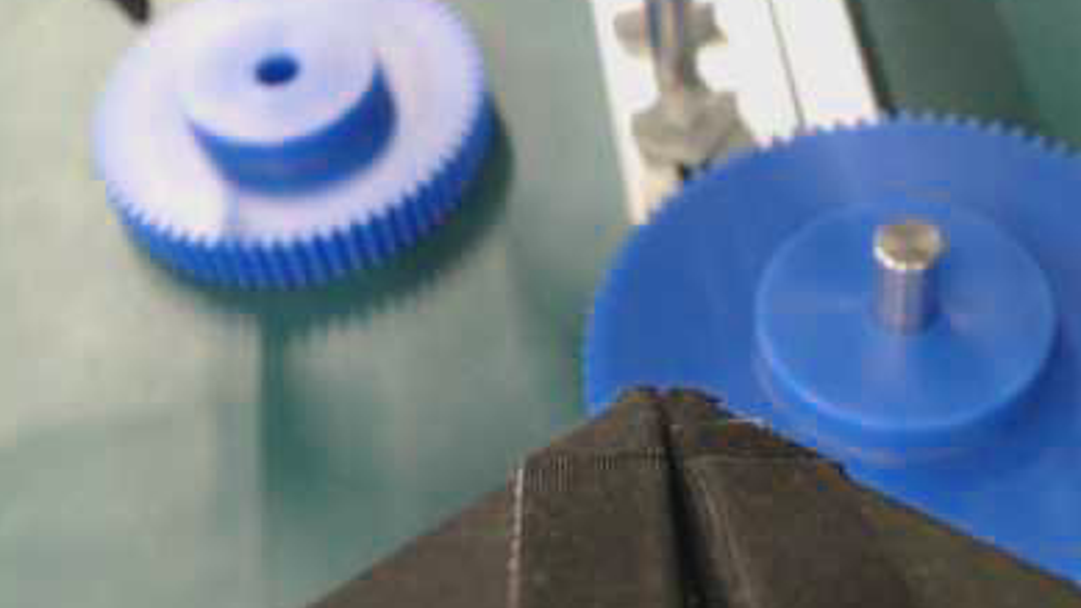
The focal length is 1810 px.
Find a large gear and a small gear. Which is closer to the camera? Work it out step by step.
Large gear: at (1054, 420), depth ≈ 32.6 cm
Small gear: at (295, 123), depth ≈ 44.0 cm
Depths: 32.6 < 44.0
Answer: large gear
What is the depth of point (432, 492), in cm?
39.9
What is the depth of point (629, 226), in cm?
44.1
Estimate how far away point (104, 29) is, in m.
0.511
